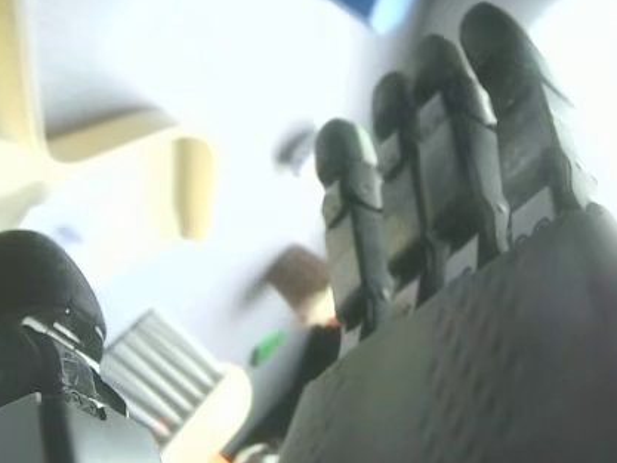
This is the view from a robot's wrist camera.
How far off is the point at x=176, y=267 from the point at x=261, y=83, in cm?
12 centimetres
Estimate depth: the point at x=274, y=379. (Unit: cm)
62 centimetres
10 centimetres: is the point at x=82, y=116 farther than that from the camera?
yep
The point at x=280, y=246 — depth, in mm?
377 millimetres
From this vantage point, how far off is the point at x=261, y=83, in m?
0.24 metres
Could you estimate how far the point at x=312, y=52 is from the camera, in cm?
25 centimetres
